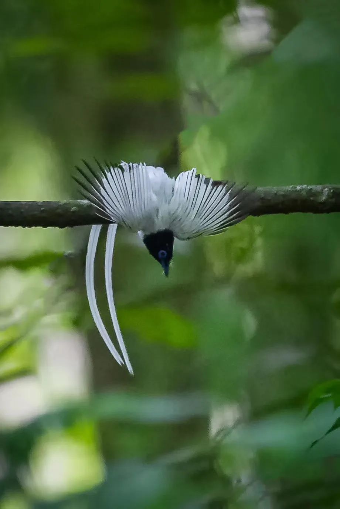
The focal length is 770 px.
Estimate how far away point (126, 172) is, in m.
0.718
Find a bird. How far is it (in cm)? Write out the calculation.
Location: (152, 218)
Edge pixels: (85, 273), (207, 177)
Apparent span = sqrt((207 - 85)^2 + (273 - 177)^2) = 155 px
Actual span: about 14.5 cm
Distance from the camera = focal length * actual span / apparent span = 770 * 14.5 / 155 = 72.0 cm
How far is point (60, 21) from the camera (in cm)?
100.6
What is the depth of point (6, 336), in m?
0.982
